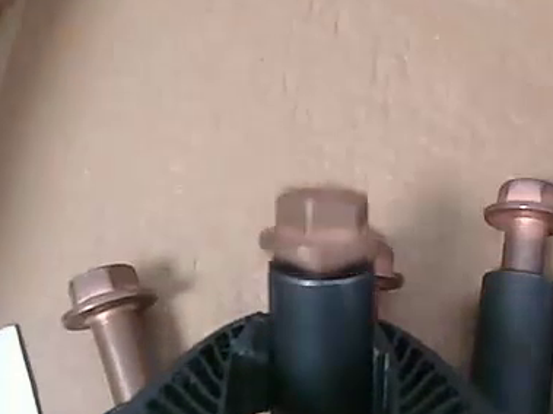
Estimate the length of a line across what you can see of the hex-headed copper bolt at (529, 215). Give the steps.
Real size ≈ 2.2 cm
Edge pixels: (502, 257), (551, 183)
Size in the image = √((551 − 502)² + (257 − 183)²) = 89 px
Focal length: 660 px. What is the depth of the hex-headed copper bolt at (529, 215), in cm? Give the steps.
Depth = focal length × real size / size in the image = 660 × 2.2 / 89 = 16.3 cm
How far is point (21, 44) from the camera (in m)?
0.180
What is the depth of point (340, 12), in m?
0.195
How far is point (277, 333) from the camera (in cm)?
11.4
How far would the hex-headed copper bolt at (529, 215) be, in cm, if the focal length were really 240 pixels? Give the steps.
Depth = focal length × real size / size in the image = 240 × 2.2 / 89 = 5.9 cm
